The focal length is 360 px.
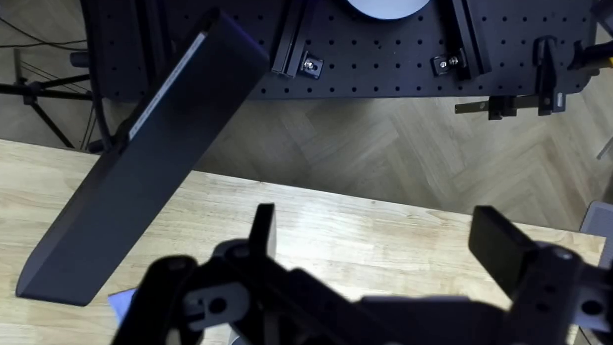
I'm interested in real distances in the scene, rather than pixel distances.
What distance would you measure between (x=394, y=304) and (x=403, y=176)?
1434mm

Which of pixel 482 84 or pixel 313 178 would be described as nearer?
pixel 482 84

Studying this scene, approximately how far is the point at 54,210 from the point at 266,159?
2.663 ft

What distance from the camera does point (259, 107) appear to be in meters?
1.377

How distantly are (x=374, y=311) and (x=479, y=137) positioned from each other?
157.6cm

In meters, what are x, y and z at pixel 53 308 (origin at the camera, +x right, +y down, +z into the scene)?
(-0.479, 0.257, 0.688)

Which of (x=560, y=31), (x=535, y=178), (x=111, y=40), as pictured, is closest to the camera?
(x=111, y=40)

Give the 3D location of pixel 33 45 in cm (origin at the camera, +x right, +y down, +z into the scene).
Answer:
(-95.9, -44.5, 128.3)

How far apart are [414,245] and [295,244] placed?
25.2 centimetres

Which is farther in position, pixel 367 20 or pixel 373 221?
pixel 373 221

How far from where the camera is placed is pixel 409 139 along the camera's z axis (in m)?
1.458

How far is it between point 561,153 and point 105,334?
1.751m

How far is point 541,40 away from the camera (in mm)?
660

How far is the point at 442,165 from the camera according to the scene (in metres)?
1.492

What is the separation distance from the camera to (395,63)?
26.36 inches

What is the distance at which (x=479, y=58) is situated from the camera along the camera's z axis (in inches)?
25.35

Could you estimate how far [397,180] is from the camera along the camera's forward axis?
4.851ft

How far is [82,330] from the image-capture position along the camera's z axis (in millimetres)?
701

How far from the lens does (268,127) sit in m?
1.390

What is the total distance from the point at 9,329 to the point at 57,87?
912 millimetres

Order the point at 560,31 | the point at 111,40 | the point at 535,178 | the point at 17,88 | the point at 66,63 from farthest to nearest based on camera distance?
the point at 535,178 > the point at 66,63 > the point at 17,88 > the point at 560,31 > the point at 111,40

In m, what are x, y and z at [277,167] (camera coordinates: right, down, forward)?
(-0.113, -0.021, 1.414)

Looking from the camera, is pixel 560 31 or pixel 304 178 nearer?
pixel 560 31
